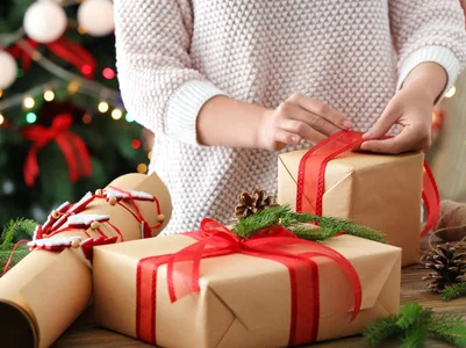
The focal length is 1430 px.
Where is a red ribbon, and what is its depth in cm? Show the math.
Pixel: (331, 152)
Edges: (299, 166), (439, 197)
Span in pixels = √((439 - 299)² + (197 - 166)²) = 143 px
True span ≈ 16.8 cm
Depth = focal length × true span / span in pixels = 1430 × 16.8 / 143 = 168.0 cm
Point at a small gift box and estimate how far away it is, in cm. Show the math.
Pixel: (361, 189)
Edges: (279, 161), (437, 214)
Span in pixels = √((437 - 279)² + (214 - 161)²) = 167 px
True span ≈ 19.5 cm
Depth = focal length × true span / span in pixels = 1430 × 19.5 / 167 = 167.0 cm
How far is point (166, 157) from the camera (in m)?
2.045
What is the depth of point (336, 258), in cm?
142.8
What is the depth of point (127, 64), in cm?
191.5
